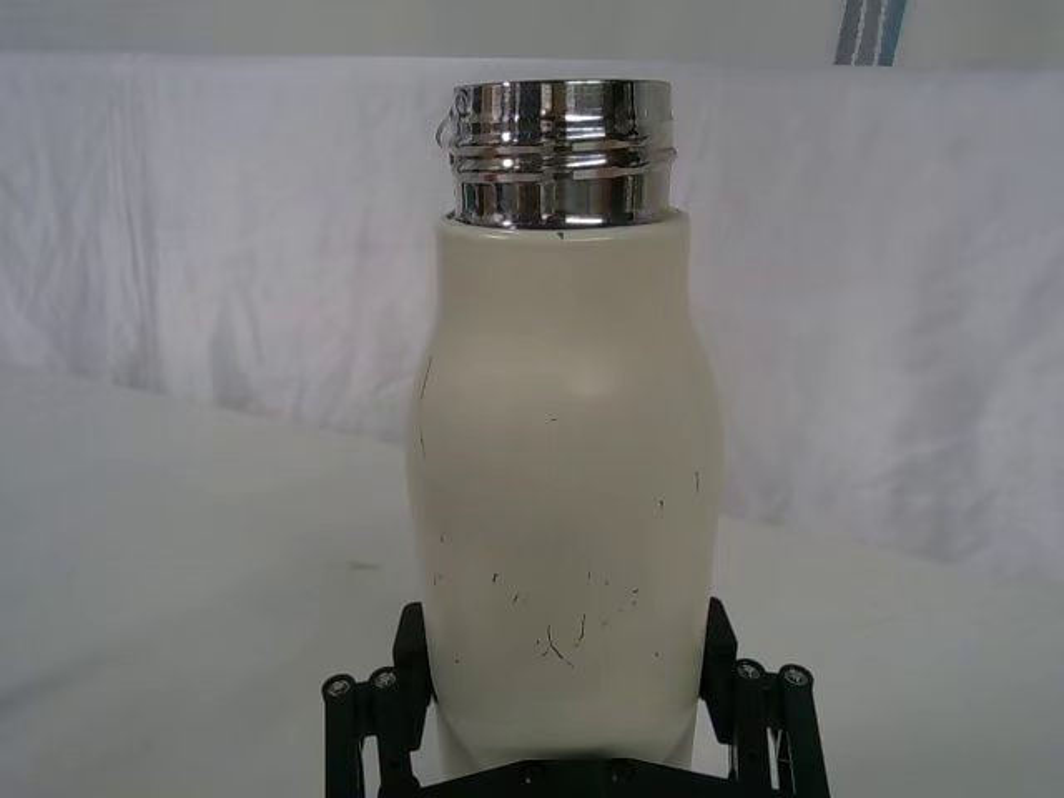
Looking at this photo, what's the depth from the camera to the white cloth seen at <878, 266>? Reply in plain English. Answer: In this image, the depth of the white cloth seen at <878, 266> is roughly 44.5 centimeters.
